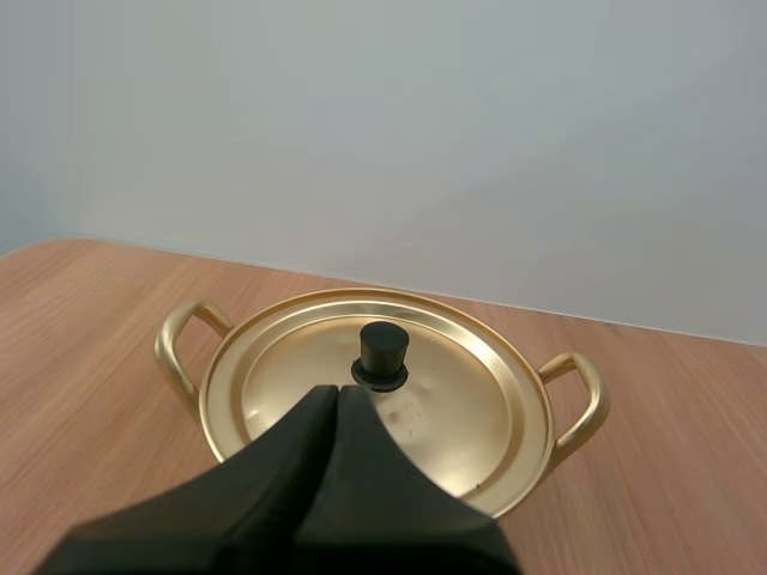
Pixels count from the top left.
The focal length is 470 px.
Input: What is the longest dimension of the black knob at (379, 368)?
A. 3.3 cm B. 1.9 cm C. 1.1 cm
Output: A
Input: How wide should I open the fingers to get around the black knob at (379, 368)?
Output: 2.1 cm
